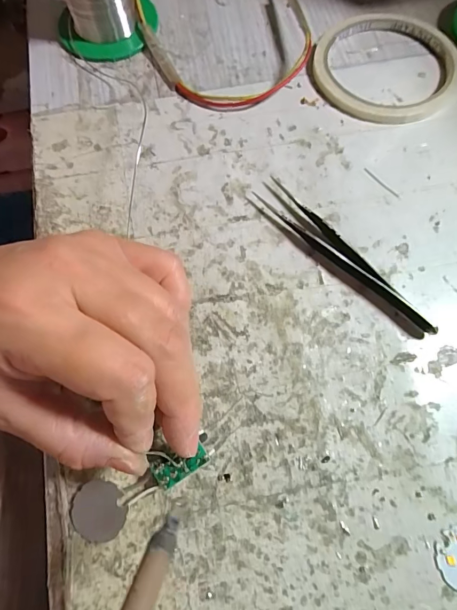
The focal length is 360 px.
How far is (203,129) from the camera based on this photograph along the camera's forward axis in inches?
8.79

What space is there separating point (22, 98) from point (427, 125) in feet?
2.017

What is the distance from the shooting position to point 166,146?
8.69 inches

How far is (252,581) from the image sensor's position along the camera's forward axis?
0.150m

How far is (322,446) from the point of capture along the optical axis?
0.546ft

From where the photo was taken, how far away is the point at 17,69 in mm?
594

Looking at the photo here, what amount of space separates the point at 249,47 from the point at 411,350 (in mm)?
222

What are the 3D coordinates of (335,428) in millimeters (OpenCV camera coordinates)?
(50, 58, 169)

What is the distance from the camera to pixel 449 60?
0.233 m

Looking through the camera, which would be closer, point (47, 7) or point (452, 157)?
point (452, 157)

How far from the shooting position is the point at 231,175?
21.3 cm

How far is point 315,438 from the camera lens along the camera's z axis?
168 millimetres

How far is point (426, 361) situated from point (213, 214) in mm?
136

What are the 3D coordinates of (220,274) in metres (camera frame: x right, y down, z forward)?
(-0.004, -0.016, 0.193)

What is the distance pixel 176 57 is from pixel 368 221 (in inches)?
6.72

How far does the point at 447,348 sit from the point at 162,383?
143mm

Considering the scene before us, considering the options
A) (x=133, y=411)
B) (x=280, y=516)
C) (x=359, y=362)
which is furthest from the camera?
(x=359, y=362)

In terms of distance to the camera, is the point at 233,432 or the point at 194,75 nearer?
the point at 233,432

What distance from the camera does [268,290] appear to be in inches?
7.50

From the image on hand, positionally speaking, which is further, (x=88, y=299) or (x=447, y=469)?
(x=447, y=469)

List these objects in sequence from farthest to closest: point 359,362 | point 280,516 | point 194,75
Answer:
point 194,75 > point 359,362 > point 280,516

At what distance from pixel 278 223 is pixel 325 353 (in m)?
0.076

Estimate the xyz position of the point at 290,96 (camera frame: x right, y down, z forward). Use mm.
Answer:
(40, -134, 232)
